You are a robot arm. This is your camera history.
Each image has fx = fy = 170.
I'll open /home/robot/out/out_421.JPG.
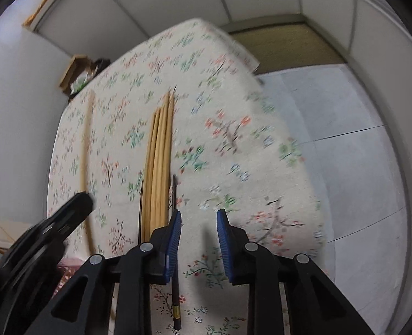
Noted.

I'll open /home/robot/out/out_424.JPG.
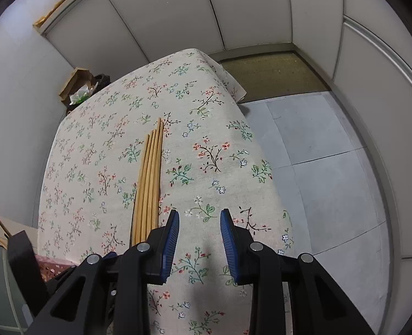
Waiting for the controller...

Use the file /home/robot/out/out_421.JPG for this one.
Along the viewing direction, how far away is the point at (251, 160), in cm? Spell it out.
seventeen centimetres

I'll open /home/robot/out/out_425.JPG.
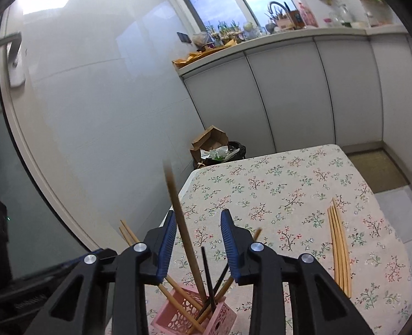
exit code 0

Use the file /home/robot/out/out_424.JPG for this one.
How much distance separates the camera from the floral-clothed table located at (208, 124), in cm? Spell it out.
twenty-six centimetres

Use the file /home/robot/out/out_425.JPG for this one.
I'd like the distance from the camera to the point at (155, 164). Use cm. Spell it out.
sixty-seven centimetres

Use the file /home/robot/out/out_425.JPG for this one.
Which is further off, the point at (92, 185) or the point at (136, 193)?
the point at (136, 193)

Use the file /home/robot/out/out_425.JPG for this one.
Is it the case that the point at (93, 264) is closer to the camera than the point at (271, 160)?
yes

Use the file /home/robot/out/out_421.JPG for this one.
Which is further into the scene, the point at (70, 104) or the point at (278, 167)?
the point at (70, 104)

